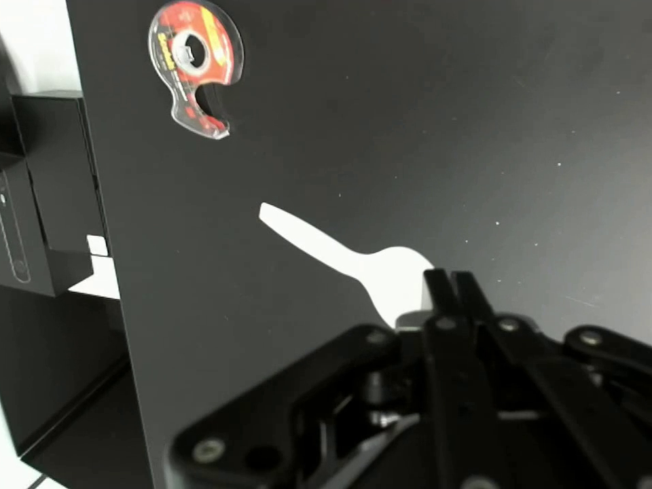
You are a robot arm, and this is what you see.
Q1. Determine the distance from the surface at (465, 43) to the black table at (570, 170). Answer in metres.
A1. 0.106 m

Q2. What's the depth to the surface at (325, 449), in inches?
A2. 4.1 in

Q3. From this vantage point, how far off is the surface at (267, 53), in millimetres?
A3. 353 mm

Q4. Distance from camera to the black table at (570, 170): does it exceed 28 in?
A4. no

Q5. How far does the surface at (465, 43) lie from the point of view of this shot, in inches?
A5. 12.0 in

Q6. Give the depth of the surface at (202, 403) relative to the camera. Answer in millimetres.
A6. 531 mm

